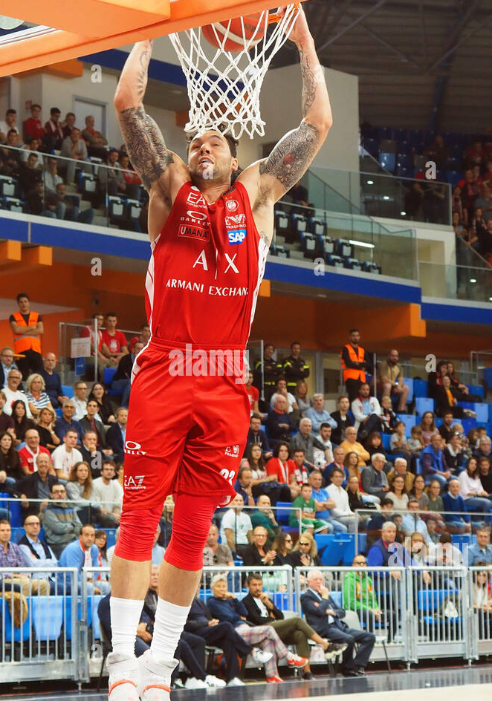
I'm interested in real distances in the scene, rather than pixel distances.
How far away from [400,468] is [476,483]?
2673mm

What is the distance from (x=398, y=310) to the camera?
2577 centimetres

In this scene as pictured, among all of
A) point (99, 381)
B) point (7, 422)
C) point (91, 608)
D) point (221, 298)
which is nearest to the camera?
point (221, 298)

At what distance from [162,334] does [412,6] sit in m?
26.9

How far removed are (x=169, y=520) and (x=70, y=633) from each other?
194cm

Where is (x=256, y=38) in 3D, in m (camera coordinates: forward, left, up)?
(5.35, -0.04, 1.36)

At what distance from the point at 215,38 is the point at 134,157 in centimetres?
92

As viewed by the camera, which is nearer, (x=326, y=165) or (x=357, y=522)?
(x=357, y=522)

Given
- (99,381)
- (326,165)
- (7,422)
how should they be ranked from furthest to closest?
(326,165) > (99,381) > (7,422)

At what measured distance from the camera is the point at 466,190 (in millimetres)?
29221

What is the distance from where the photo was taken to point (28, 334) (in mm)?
17639

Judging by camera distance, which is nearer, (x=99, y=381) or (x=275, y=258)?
(x=99, y=381)

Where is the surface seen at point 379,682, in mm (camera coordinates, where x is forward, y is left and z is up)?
(12499, -1382, -3441)

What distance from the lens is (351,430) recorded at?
1896 centimetres

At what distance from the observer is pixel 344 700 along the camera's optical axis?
10.4 metres

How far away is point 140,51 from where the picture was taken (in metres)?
4.87

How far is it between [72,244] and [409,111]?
663 inches

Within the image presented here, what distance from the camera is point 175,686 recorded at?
1168cm

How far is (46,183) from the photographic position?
1971cm

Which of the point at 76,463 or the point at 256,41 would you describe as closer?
the point at 256,41

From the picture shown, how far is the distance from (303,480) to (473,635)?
121 inches

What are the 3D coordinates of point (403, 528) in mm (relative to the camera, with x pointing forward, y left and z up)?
(16286, -2108, -2388)

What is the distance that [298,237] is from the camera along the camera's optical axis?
22877 mm
